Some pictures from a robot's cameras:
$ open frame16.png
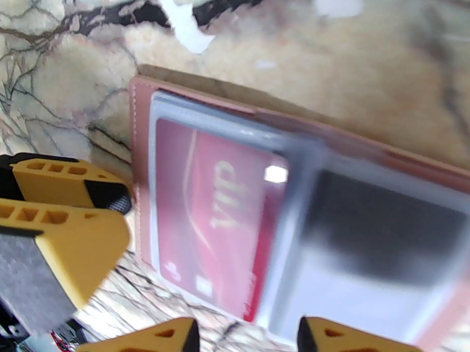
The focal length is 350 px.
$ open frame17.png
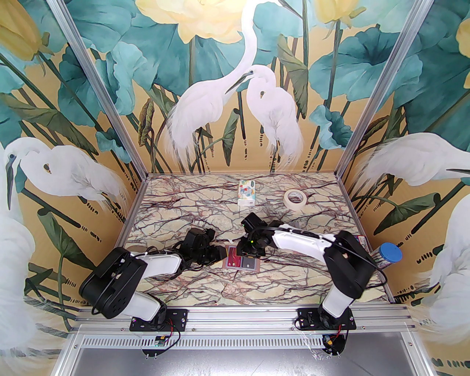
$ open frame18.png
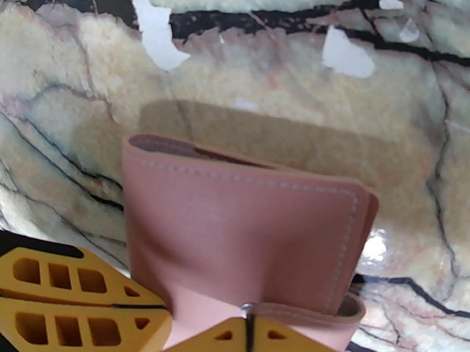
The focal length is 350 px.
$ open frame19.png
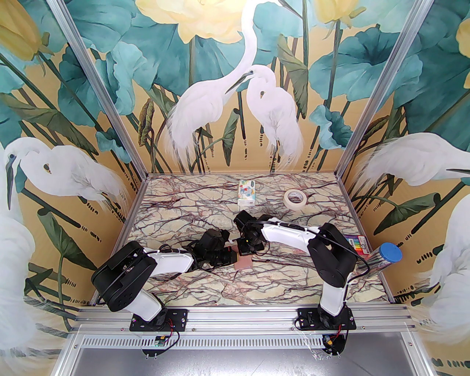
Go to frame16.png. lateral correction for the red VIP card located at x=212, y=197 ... Left
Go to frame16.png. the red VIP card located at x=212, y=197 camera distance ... 12.4 cm
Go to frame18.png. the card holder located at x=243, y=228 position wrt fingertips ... Left: 0.5 cm, up: 2.0 cm, forward: 1.2 cm
